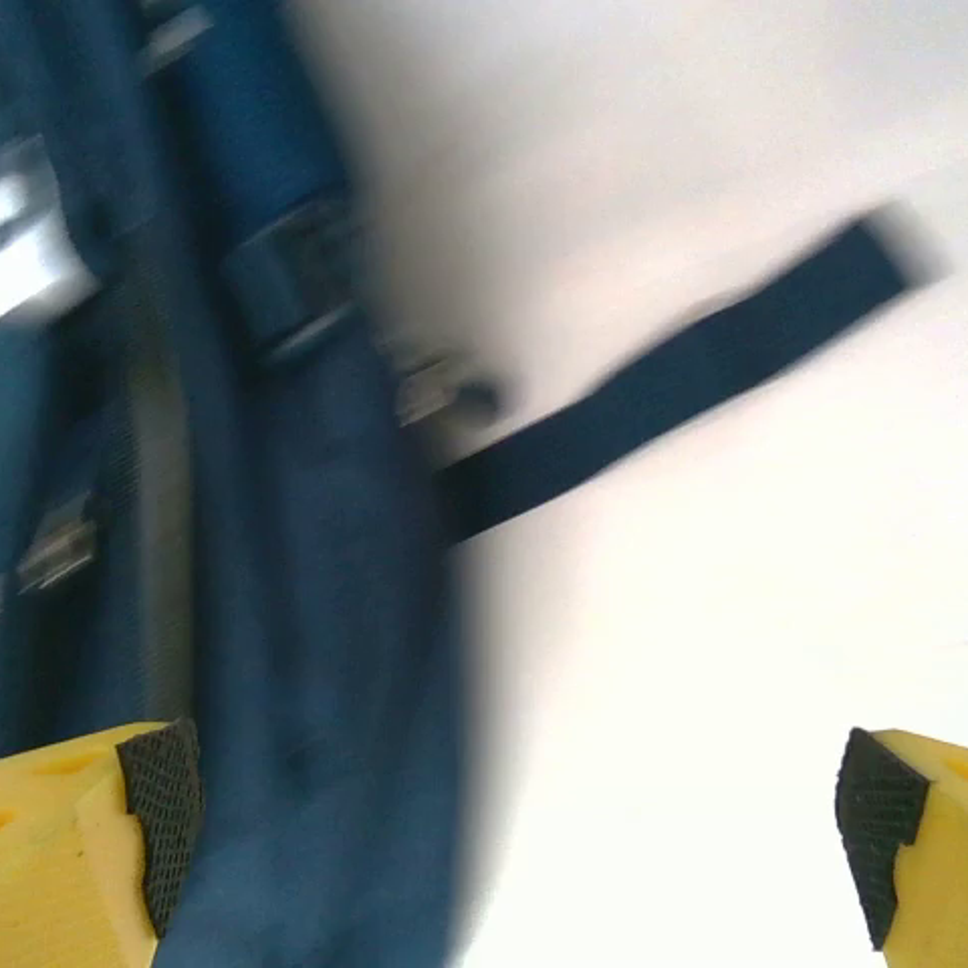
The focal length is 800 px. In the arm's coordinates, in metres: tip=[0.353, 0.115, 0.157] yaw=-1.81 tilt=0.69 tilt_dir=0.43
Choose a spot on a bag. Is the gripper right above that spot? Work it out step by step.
Bag: pixel (273, 606)
Going straight down, the gripper lands at: (748, 632)
Gap right in the picture ≈ -0.096 m
Gap up in the picture ≈ 0.010 m
Picture right, in the arm's axes = (cos(yaw), sin(yaw)) = (cos(-1.81), sin(-1.81)) = (-0.237, -0.972)
Picture up, in the arm's axes = (-sin(yaw), cos(yaw)) = (0.972, -0.237)
Move = gap right * picture right + gap up * picture up = -0.096 * (-0.237, -0.972) + 0.010 * (0.972, -0.237) = (0.032, 0.091) m
Target = tip + move = (0.353, 0.115) + (0.032, 0.091) = (0.385, 0.206) m
Length of the move = sqrt(0.032^2 + 0.091^2) = 0.096 m
Lined up (within 0.02 m)? 0.096 >= 0.02, so no
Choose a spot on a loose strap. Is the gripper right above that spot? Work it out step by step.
Loose strap: pixel (674, 394)
Going straight down, the gripper lands at: (748, 632)
Gap right in the picture ≈ -0.020 m
Gap up in the picture ≈ 0.067 m
Picture right, in the arm's axes = (cos(yaw), sin(yaw)) = (cos(-1.81), sin(-1.81)) = (-0.237, -0.972)
Picture up, in the arm's axes = (-sin(yaw), cos(yaw)) = (0.972, -0.237)
Move = gap right * picture right + gap up * picture up = -0.020 * (-0.237, -0.972) + 0.067 * (0.972, -0.237) = (0.070, 0.004) m
Target = tip + move = (0.353, 0.115) + (0.070, 0.004) = (0.423, 0.119) m
Length of the move = sqrt(0.070^2 + 0.004^2) = 0.070 m
Lined up (within 0.02 m)? 0.070 >= 0.02, so no
